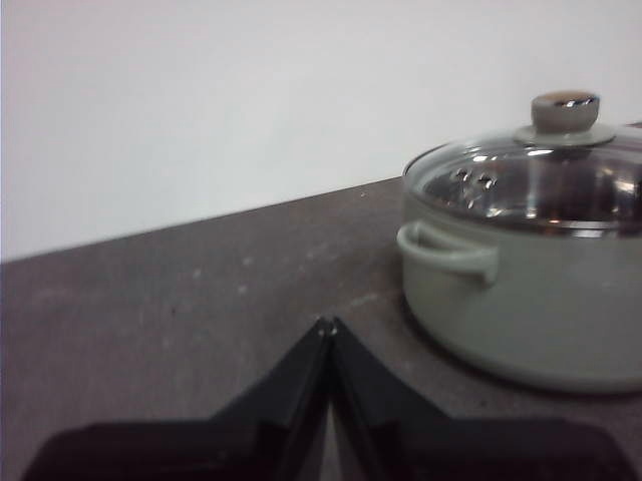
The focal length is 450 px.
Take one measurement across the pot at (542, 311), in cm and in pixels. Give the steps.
Physical size ≈ 18.8 cm
Edges: (519, 128), (519, 383)
Size in the image = 383 − 128 = 255 px
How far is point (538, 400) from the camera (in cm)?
32.7
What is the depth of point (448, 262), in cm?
28.3
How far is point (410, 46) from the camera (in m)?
0.735
